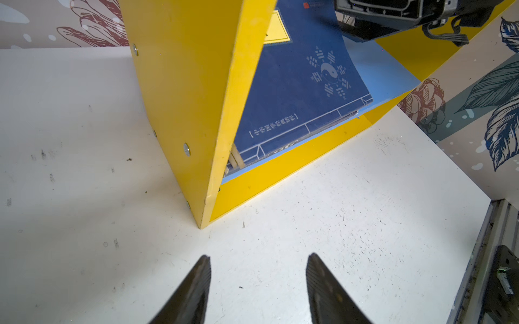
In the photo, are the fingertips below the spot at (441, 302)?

no

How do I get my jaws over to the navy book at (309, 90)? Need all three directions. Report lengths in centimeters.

right 5.1cm / up 6.3cm / forward 12.2cm

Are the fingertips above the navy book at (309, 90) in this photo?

no

